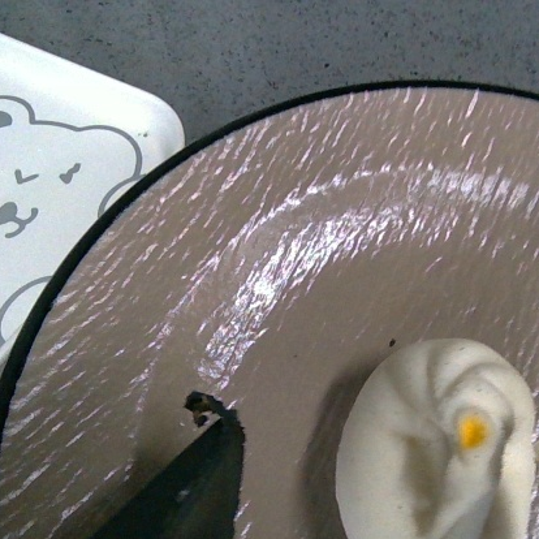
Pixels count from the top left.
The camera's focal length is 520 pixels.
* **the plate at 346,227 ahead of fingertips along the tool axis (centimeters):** 7.7
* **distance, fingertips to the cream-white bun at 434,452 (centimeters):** 1.1
